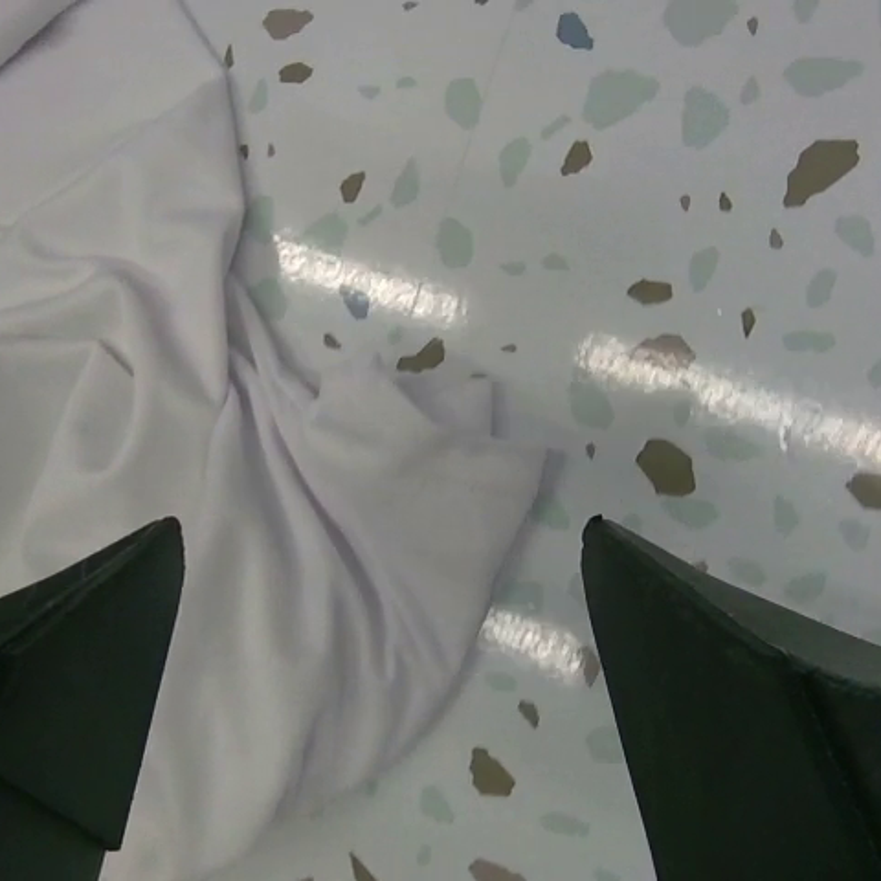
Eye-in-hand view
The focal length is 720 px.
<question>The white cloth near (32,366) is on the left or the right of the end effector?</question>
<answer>left</answer>
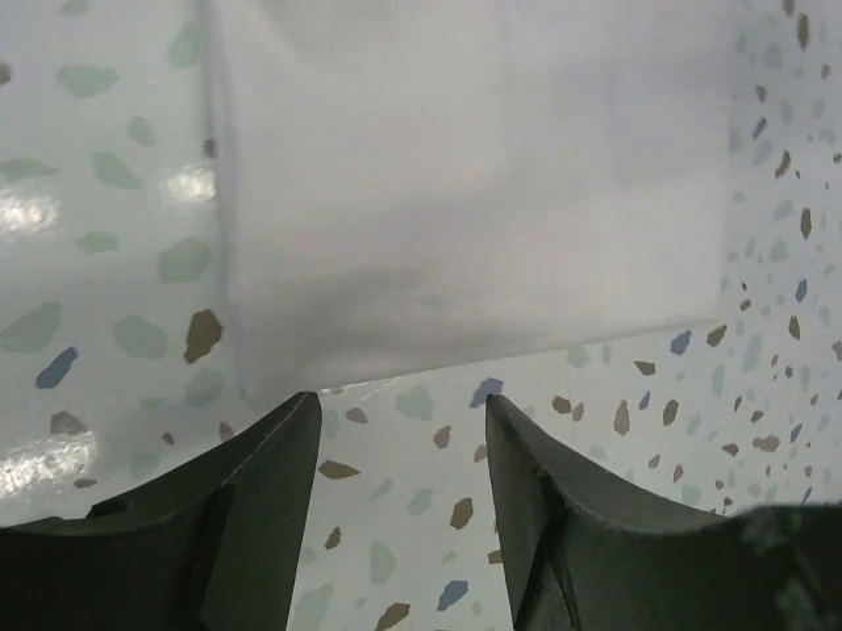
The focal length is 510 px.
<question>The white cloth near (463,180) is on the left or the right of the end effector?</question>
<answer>right</answer>
